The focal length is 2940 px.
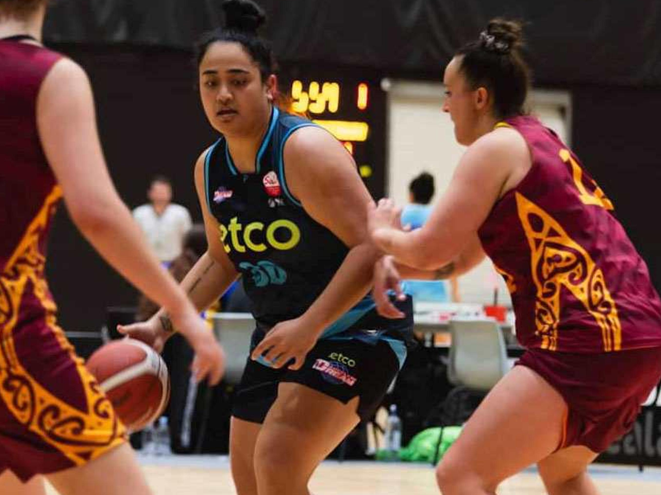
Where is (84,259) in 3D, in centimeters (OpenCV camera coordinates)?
(-276, 13, 3305)

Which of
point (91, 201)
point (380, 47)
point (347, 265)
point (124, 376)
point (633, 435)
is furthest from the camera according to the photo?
point (380, 47)

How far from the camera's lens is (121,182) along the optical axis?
33530mm

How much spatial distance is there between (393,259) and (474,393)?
11.6 meters

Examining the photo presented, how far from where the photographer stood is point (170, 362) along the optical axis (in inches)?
784

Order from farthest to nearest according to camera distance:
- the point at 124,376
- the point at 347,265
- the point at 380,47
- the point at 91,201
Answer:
the point at 380,47, the point at 347,265, the point at 124,376, the point at 91,201

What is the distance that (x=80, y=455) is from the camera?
5.90 metres

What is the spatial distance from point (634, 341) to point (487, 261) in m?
27.4

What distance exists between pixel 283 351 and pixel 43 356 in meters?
2.31

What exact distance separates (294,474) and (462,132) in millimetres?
1100

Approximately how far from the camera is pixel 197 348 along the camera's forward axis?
19.5 ft

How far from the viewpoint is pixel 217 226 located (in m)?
9.11

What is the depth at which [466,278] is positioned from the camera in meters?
35.8

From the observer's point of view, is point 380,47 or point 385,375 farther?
point 380,47

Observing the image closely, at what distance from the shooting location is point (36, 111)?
5852 mm

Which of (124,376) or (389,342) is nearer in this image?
(124,376)

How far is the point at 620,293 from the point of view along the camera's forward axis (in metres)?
7.91

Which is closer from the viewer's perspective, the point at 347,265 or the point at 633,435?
the point at 347,265

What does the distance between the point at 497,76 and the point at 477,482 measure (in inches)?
46.5

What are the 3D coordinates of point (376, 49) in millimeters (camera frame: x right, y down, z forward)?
(513, -2202, 32649)

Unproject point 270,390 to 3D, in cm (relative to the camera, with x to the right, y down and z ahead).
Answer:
(-18, 43, 887)

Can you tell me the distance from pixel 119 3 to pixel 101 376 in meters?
24.5

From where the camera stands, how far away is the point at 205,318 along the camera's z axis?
20049 mm
